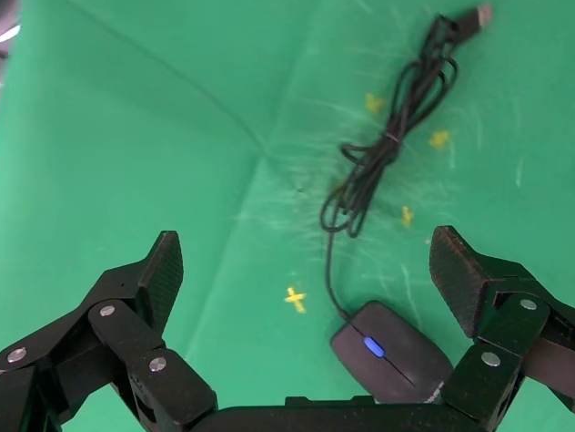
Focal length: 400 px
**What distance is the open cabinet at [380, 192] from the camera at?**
No open cabinet in view, so I can't say.

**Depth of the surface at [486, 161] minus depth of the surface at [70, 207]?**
4 centimetres more distance.

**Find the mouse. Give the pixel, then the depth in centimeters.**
[393, 350], 29 centimetres

